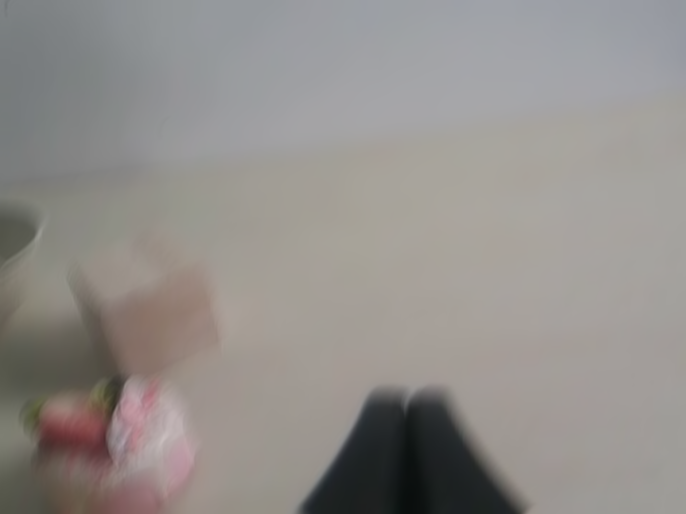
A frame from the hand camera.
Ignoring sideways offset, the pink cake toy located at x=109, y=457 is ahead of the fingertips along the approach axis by 161 millimetres.
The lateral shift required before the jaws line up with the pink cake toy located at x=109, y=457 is 127 millimetres to the left.
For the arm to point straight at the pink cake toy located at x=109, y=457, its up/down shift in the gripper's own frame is 121 millimetres down.
